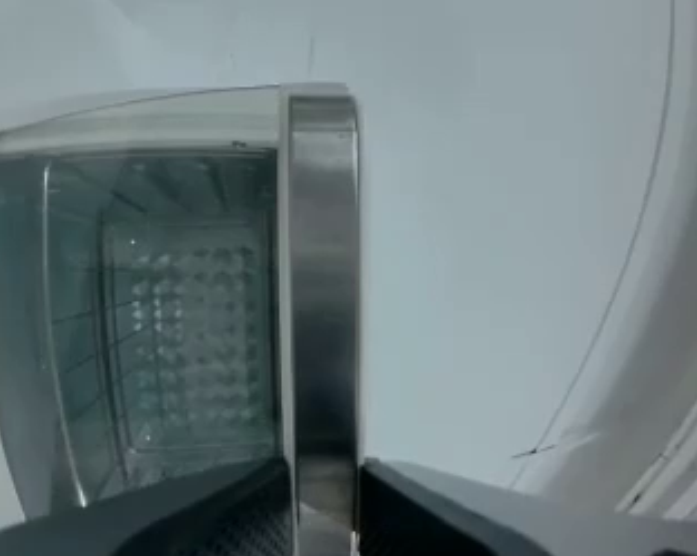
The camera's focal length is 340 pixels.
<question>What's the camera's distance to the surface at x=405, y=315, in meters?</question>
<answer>0.793 meters</answer>
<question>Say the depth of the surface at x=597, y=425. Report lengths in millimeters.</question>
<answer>1465 millimeters</answer>
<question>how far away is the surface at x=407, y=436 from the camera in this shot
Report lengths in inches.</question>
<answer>38.9 inches</answer>
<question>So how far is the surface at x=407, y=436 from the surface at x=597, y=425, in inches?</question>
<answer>48.7 inches</answer>
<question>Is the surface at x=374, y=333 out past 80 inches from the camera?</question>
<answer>No</answer>
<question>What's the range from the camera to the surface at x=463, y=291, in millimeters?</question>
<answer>814 millimeters</answer>
